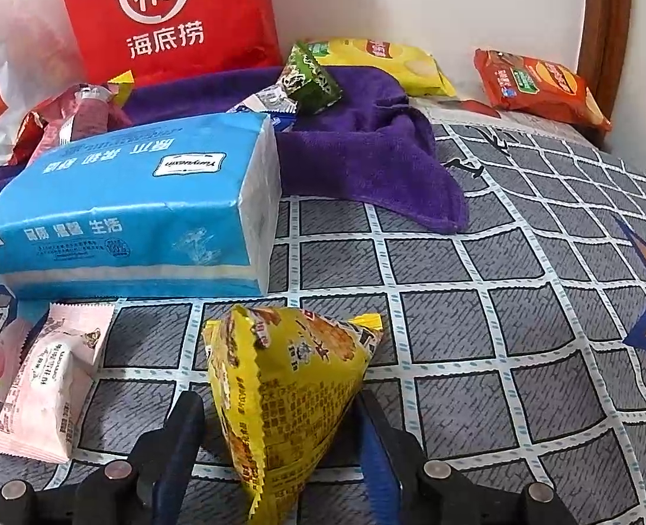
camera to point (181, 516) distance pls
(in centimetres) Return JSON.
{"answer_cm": 8.4}
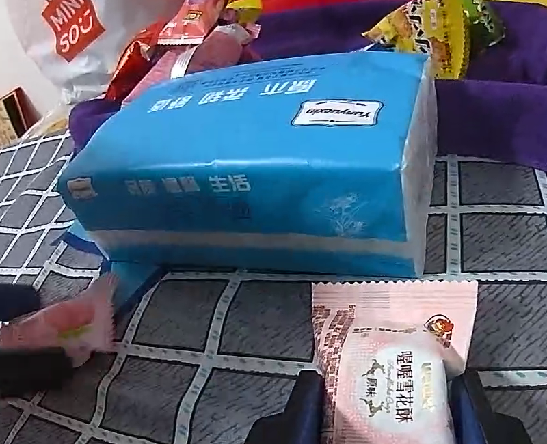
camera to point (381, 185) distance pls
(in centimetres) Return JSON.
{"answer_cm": 11.5}
